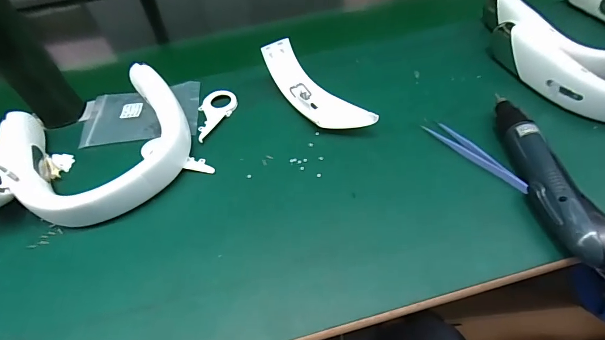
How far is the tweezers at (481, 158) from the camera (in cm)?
39.5
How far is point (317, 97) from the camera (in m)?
0.431
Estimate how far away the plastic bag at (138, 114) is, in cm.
47.9
